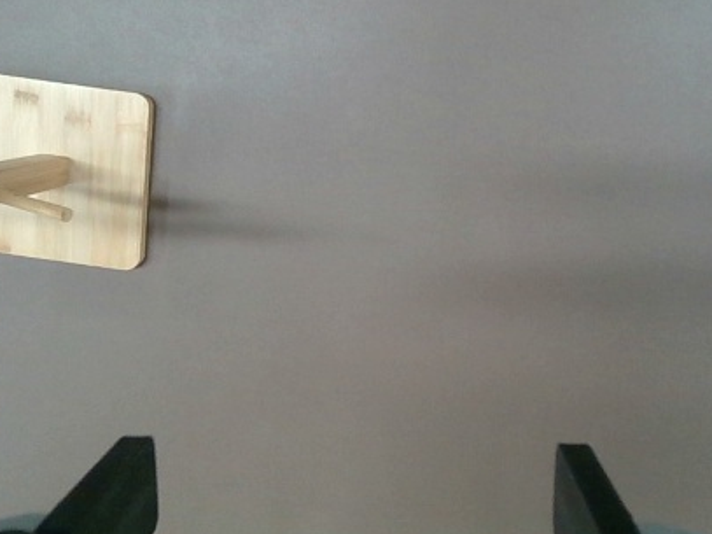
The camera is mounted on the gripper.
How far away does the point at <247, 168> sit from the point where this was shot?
609 millimeters

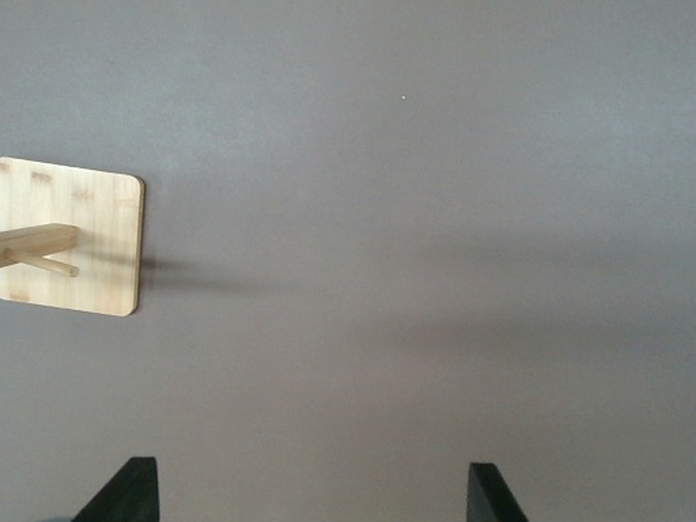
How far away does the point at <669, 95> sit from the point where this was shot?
576 millimeters

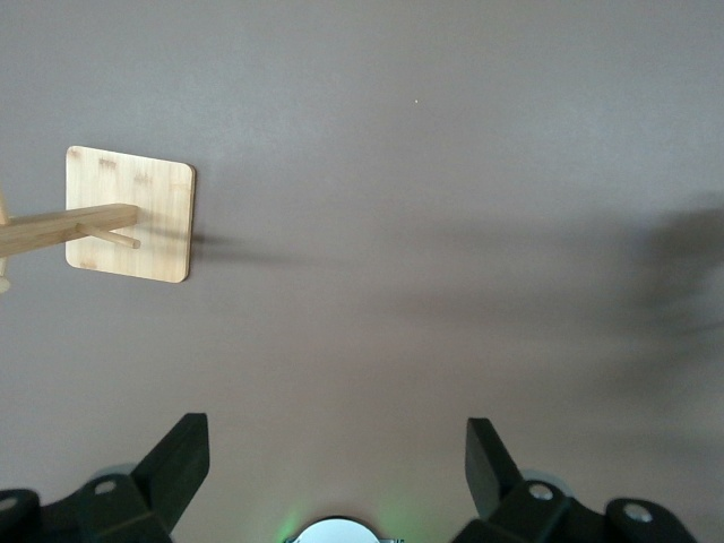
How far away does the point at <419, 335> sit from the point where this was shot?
625 millimeters

